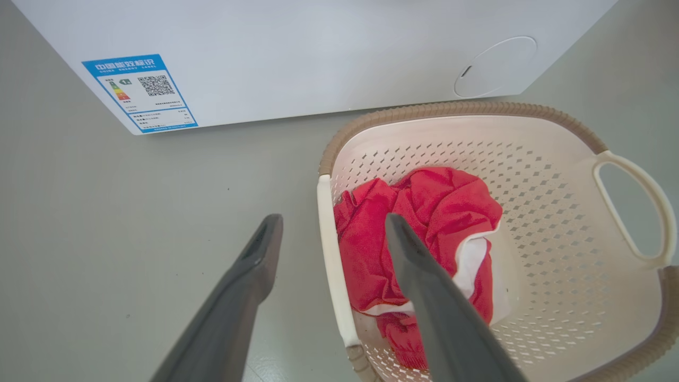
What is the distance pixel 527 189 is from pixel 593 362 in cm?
17.4

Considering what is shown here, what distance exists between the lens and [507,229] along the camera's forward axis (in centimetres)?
32.7

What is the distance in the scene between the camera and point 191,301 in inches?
11.36

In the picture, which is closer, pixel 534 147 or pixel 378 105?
pixel 534 147

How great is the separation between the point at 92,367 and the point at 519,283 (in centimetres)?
48.5

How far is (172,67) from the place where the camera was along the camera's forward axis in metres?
0.249

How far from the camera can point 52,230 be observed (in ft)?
0.987

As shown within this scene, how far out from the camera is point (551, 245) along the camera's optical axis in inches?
11.21

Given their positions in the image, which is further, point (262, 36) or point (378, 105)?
point (378, 105)

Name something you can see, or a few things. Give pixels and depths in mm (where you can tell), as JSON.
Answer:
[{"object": "blue label", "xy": [141, 92]}, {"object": "white washer", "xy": [318, 52], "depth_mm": 268}]

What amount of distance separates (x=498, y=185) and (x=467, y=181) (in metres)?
0.071

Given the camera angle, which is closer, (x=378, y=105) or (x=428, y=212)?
(x=428, y=212)

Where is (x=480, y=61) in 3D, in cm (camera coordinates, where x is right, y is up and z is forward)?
(17.9, 15.3, 31.6)

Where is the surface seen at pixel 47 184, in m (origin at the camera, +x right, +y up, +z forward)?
(-0.382, -0.001, 0.321)

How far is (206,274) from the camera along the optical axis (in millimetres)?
301

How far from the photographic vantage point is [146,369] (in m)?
0.254

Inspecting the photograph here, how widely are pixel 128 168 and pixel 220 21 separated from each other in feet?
0.817

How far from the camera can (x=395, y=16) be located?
9.47 inches
